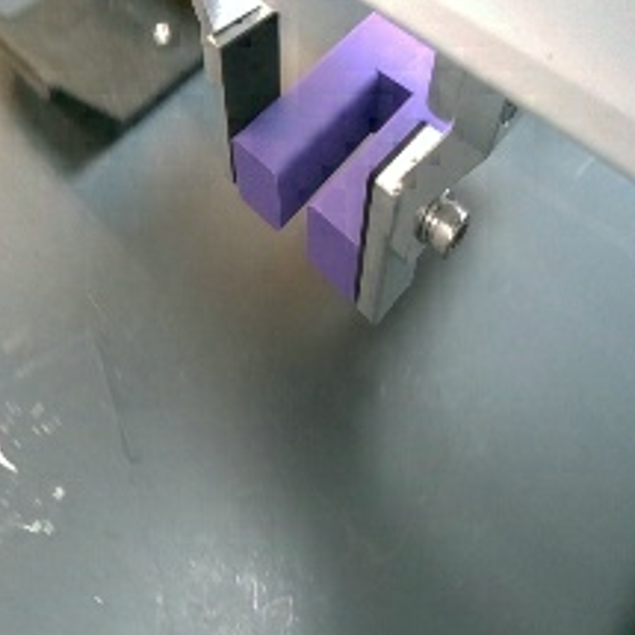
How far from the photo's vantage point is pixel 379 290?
0.411ft

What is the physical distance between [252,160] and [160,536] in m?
0.094

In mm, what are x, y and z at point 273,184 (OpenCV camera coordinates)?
(-14, -31, 143)

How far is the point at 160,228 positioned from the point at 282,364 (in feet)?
0.250

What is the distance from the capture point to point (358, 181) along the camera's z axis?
138mm

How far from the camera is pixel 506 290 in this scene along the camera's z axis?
185 millimetres

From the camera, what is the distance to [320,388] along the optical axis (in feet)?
0.548

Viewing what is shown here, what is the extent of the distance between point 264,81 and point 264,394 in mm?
80

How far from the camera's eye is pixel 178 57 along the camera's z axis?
0.800 feet

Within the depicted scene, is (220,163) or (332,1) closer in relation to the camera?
(220,163)

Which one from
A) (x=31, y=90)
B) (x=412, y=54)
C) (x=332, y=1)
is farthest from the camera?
(x=332, y=1)

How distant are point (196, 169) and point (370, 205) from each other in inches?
5.09

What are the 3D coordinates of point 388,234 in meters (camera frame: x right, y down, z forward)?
(0.017, -0.015, 0.111)

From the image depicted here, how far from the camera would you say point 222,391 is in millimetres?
166

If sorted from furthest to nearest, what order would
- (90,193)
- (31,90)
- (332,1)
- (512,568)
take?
(332,1)
(31,90)
(90,193)
(512,568)

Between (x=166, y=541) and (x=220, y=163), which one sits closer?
(x=166, y=541)

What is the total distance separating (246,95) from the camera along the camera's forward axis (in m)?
0.144

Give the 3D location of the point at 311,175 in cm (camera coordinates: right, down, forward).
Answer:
(-0.2, -3.5, 15.3)

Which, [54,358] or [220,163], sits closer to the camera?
[54,358]

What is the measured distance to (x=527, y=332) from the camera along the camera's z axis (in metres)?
0.177

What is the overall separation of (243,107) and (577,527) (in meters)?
0.143

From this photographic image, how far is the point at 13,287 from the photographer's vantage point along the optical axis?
0.186 meters

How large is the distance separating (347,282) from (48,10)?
254 mm
